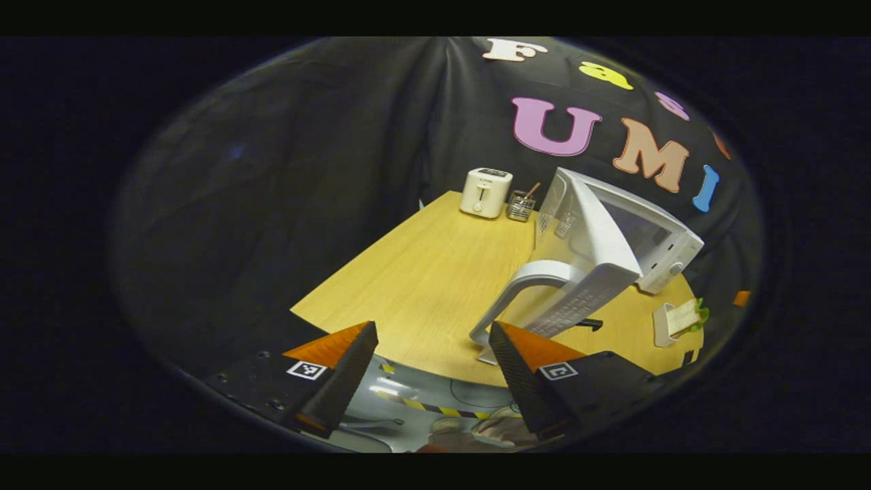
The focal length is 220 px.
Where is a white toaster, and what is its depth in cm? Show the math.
Position in the image: (485, 192)
Opposite edges: (463, 186), (505, 198)
Span in pixels = √((505 - 463)² + (198 - 186)²) = 44 px
Actual span ≈ 13.6 cm
Depth = focal length · actual span / span in pixels = 220 · 13.6 / 44 = 68.0 cm
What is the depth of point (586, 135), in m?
0.544
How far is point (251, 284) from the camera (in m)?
0.374
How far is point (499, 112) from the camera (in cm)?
64.6
